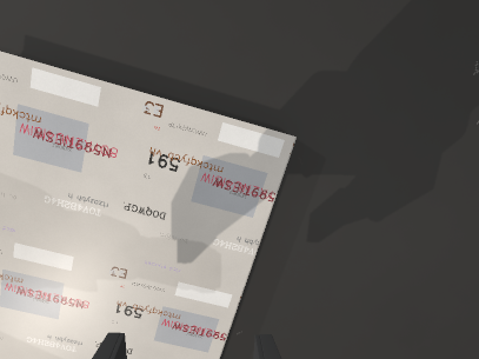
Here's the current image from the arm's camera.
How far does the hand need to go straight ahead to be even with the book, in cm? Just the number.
4.4

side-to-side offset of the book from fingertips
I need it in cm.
left by 4.6

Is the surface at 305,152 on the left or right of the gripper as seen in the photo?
right

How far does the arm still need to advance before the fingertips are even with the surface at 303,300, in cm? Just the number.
5.6

